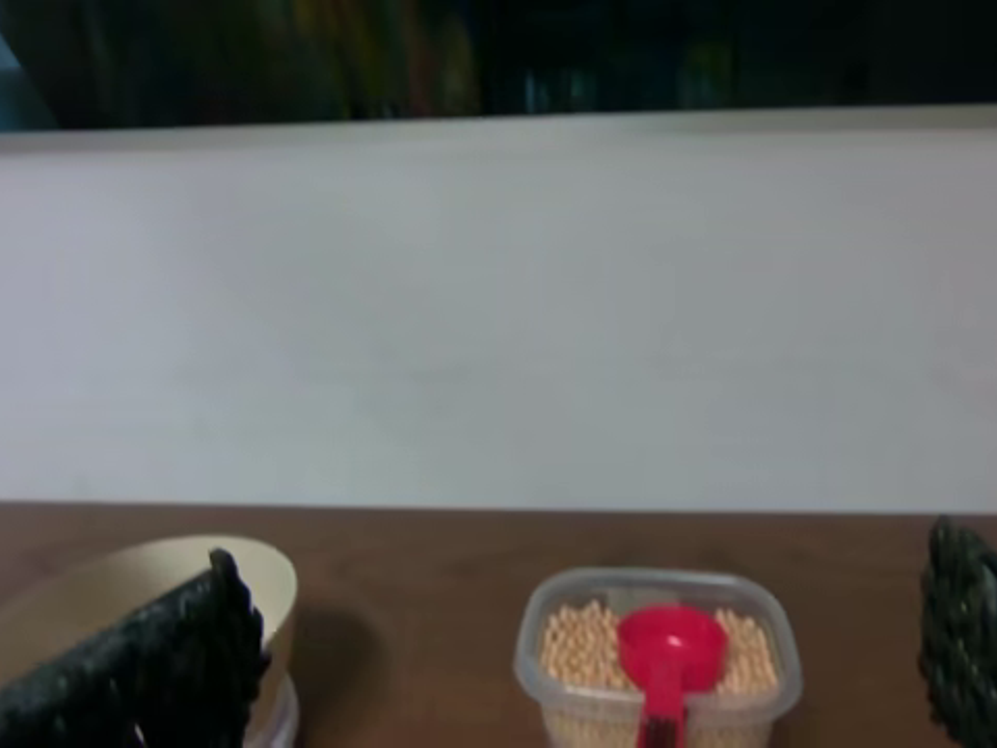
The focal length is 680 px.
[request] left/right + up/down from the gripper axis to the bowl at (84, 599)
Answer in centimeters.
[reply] Left by 30.0 centimeters, then down by 22.8 centimeters
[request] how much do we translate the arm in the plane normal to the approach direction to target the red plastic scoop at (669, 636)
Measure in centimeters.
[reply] Right by 6.1 centimeters, then down by 25.1 centimeters
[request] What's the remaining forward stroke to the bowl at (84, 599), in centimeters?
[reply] Around 24.1 centimeters
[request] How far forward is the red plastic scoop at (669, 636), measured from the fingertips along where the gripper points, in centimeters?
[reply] Around 23.8 centimeters
